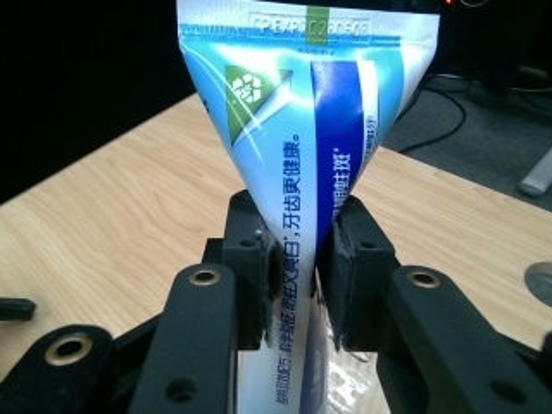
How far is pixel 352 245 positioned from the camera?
7.7 cm

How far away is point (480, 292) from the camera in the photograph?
1.073ft

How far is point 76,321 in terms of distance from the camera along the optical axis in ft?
1.126

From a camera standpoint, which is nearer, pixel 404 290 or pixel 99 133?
pixel 404 290

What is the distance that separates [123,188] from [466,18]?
1570mm

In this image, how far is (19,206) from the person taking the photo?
468 mm

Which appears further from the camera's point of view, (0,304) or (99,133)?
(99,133)

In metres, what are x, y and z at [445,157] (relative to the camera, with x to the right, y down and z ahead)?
(0.628, -0.182, 1.411)

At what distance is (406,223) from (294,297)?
1.063ft

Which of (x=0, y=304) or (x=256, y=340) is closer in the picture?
(x=256, y=340)

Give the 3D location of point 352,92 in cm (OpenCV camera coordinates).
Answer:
(1.6, -2.4, 7.9)

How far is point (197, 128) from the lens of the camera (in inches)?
21.72

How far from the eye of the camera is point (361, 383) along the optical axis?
0.282 metres

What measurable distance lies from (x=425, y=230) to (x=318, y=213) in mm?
326

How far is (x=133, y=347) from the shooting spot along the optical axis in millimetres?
65

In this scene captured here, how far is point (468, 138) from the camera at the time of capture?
4.822 feet

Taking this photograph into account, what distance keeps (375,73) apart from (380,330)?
0.178ft
